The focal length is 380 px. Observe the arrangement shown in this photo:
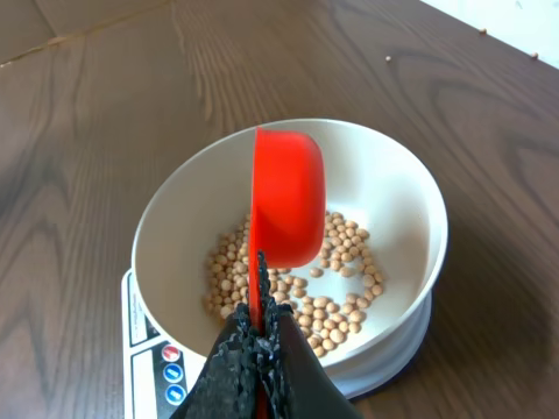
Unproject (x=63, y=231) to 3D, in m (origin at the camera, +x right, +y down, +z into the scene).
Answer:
(-0.231, 0.023, 0.385)

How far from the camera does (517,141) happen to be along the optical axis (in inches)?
13.67

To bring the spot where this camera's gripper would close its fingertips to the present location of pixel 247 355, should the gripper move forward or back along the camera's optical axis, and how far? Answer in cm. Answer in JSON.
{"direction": "back", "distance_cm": 1.8}

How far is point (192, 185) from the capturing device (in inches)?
10.00

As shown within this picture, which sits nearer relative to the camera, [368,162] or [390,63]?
[368,162]

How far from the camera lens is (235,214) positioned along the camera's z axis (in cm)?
28.3

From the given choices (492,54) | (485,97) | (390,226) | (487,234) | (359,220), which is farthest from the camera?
(492,54)

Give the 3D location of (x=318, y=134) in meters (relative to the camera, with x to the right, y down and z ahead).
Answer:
(0.025, -0.050, 0.255)

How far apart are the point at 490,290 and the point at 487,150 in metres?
0.141

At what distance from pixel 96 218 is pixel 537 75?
1.575 ft

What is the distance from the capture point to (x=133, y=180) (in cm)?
41.7

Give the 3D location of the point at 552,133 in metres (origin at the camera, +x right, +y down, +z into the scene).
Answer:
(0.236, -0.066, 0.345)

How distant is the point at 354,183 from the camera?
0.261m

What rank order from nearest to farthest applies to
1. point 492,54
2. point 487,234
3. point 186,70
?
point 487,234 < point 492,54 < point 186,70

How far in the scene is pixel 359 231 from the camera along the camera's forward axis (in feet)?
0.858

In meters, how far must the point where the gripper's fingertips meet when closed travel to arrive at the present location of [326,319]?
0.137

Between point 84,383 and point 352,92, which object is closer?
point 84,383

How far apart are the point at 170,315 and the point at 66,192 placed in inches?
12.37

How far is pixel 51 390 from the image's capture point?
0.271 meters

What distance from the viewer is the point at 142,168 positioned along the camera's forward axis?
430 millimetres

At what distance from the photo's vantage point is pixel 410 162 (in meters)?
0.213

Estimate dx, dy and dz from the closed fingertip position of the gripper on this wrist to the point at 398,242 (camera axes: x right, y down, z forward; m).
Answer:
(0.078, -0.015, 0.136)

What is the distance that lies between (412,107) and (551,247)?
0.192m

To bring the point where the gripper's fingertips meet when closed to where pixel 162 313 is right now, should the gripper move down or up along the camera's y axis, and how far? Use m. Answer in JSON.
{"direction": "down", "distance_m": 0.019}

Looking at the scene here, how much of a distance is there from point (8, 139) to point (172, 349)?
498 mm

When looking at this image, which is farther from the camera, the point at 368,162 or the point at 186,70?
the point at 186,70

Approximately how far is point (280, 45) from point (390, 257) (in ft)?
1.392
